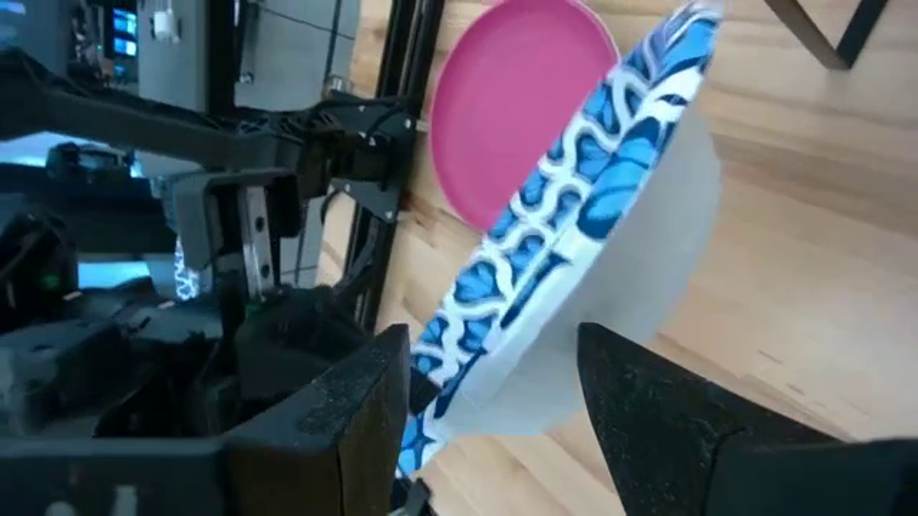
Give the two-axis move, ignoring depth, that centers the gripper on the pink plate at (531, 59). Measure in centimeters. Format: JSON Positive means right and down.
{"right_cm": 5.3, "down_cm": -7.8}

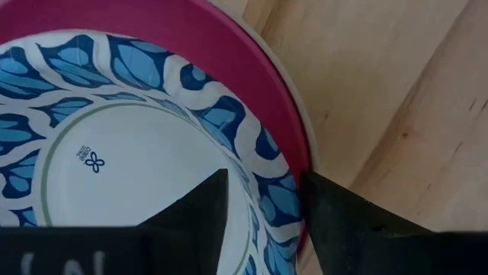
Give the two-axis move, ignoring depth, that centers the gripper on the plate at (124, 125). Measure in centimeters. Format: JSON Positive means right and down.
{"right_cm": -7.7, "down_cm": -1.7}

